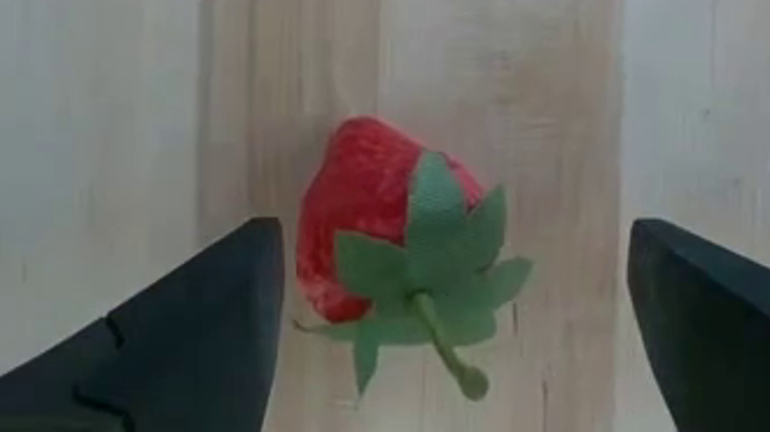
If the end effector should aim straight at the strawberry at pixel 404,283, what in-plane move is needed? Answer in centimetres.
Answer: Lining up the fingers on the strawberry at pixel 404,283 means moving them 1.1 centimeters to the left and 0.3 centimeters down.
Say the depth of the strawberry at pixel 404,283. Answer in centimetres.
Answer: The strawberry at pixel 404,283 is at a depth of 10.6 centimeters.
